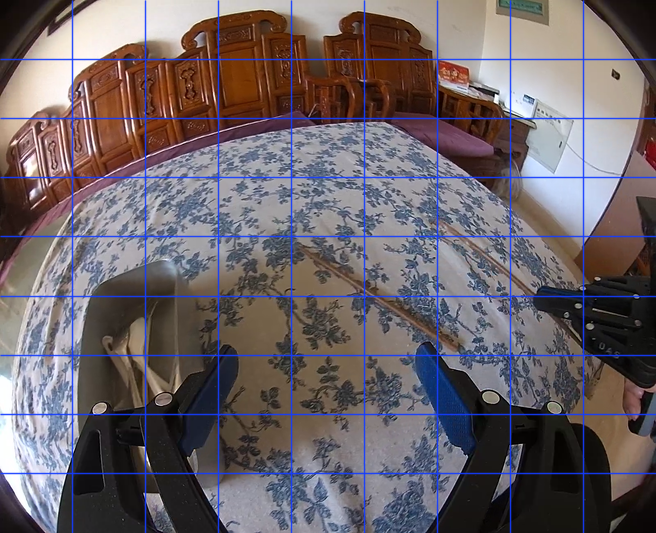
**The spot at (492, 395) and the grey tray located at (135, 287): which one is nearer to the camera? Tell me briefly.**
I'd say the spot at (492, 395).

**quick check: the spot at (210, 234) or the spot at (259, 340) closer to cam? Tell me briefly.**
The spot at (259, 340), by the look of it.

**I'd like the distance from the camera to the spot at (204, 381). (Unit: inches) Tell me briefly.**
Maybe 3.3 in.

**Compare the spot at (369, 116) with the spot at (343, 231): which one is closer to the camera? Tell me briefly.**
The spot at (343, 231), by the look of it.

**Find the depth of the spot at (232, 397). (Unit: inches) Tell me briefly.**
Looks like 7.4 in.

